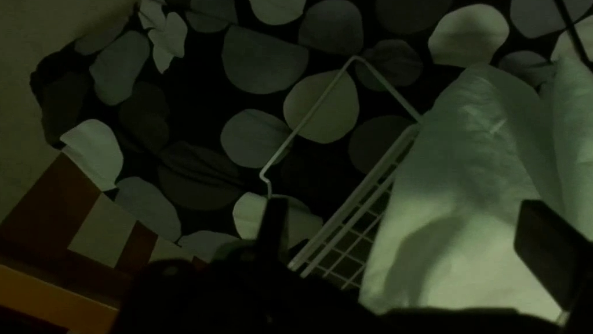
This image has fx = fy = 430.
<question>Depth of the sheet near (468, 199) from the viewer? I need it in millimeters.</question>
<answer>190 mm.</answer>
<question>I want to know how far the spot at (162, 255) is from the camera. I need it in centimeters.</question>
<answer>63.6 cm.</answer>
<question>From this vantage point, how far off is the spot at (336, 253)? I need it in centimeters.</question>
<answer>43.2 cm.</answer>
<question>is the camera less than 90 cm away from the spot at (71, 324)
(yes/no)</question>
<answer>Yes.</answer>
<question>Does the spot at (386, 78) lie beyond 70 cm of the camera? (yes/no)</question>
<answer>No.</answer>
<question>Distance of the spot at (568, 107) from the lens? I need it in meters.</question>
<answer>0.251 m.</answer>
